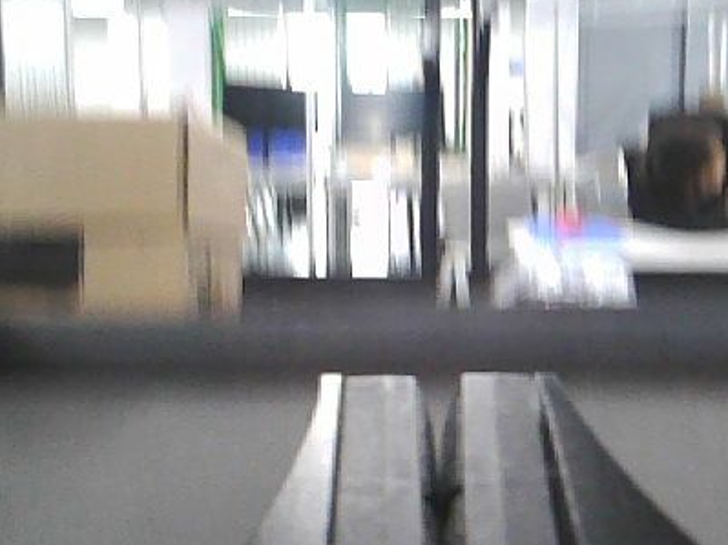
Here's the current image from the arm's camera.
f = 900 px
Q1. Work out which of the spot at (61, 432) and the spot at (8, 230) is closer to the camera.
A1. The spot at (61, 432)

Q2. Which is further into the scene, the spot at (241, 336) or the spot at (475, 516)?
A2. The spot at (241, 336)

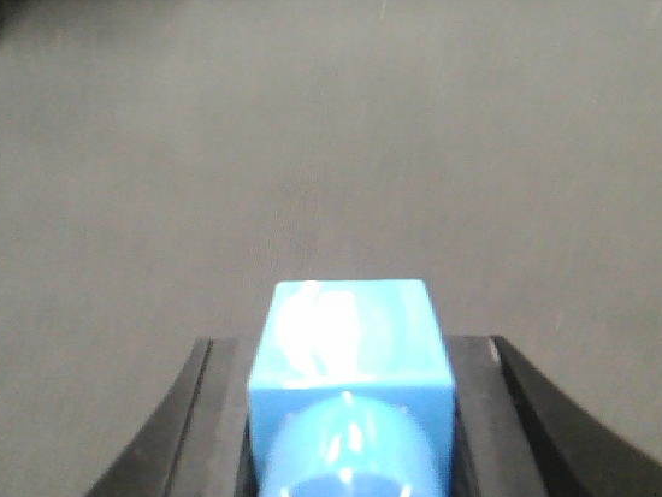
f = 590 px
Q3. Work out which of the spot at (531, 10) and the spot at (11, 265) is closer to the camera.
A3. The spot at (11, 265)

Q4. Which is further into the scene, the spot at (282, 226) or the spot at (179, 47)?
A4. The spot at (179, 47)

